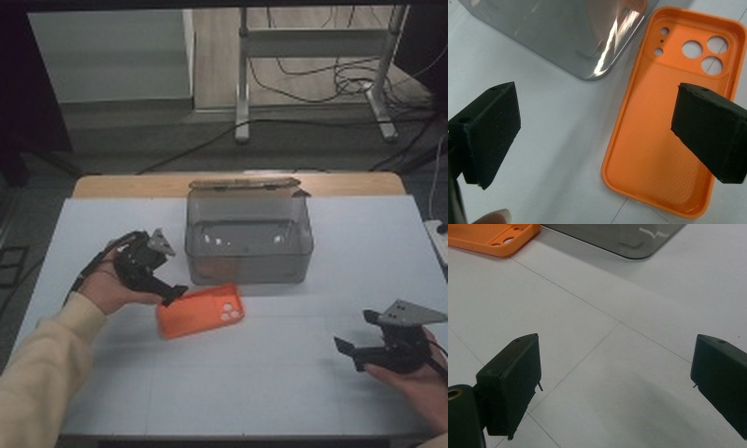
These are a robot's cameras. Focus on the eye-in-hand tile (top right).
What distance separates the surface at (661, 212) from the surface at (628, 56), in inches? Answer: 4.9 in
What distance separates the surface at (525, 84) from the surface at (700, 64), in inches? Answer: 5.8 in
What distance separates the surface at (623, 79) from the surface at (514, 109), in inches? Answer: 4.0 in
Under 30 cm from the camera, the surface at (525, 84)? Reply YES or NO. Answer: YES
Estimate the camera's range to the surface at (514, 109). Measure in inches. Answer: 3.8 in
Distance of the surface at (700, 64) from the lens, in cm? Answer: 17.0 cm
